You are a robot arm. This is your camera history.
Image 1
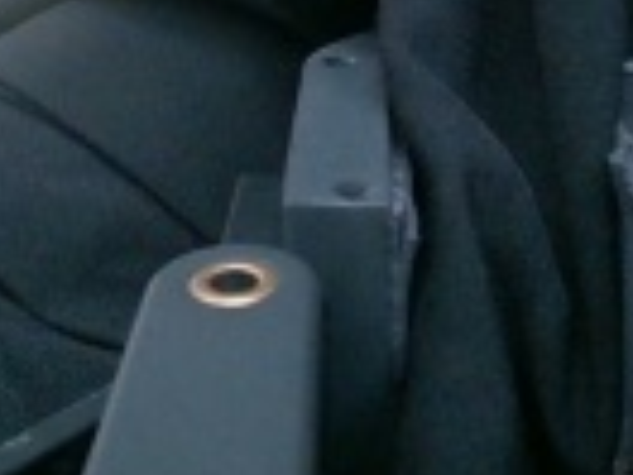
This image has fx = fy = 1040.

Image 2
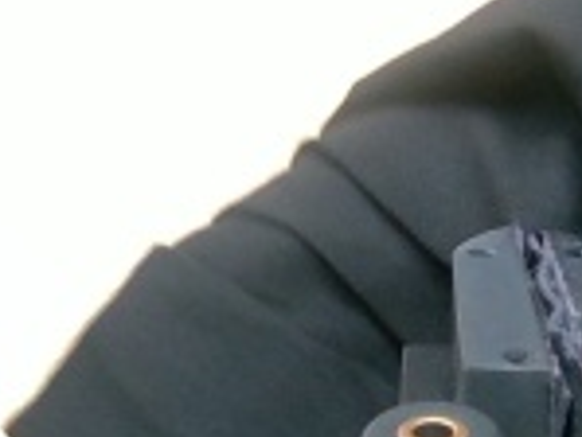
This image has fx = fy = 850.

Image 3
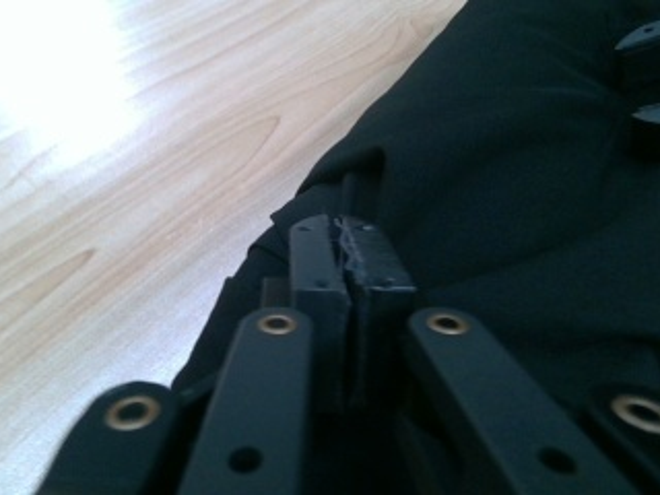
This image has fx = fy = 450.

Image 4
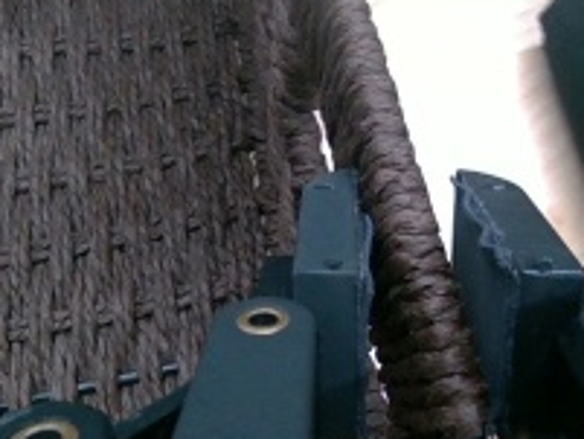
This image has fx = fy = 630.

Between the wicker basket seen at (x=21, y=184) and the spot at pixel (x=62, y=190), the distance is 12 millimetres.
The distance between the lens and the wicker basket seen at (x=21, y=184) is 211 millimetres.
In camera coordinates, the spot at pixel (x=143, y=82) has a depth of 230 millimetres.
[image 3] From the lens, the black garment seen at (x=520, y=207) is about 125 millimetres away.
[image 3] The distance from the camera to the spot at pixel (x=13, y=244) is 156 millimetres.
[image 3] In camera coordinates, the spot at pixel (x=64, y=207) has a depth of 166 millimetres.
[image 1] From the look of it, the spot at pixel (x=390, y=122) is 97 millimetres from the camera.
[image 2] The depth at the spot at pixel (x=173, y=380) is 149 millimetres.
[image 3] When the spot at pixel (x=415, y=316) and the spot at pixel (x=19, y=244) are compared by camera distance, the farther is the spot at pixel (x=19, y=244).
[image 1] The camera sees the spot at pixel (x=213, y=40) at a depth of 138 millimetres.
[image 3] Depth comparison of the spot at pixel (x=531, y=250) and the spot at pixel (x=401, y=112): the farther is the spot at pixel (x=401, y=112).
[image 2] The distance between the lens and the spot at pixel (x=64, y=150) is 212 millimetres.
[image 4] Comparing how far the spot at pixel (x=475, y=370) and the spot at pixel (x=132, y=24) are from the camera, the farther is the spot at pixel (x=132, y=24).
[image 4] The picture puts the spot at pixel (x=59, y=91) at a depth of 225 millimetres.
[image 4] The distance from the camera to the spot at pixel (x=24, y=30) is 234 millimetres.
